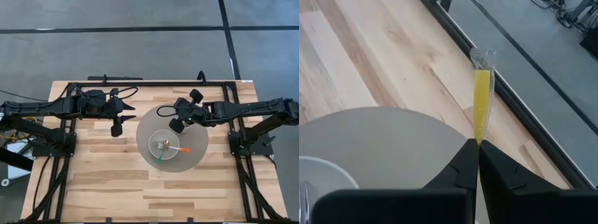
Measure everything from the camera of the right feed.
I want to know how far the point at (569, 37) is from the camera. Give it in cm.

242.7 cm.

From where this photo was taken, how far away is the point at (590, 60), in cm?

224.1 cm.

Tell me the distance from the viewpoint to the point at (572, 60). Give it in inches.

84.9 in.

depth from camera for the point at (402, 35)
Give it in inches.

17.5 in.

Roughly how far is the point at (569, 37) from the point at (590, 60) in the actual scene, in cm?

41.2 cm.

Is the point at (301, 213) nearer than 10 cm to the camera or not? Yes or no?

No.

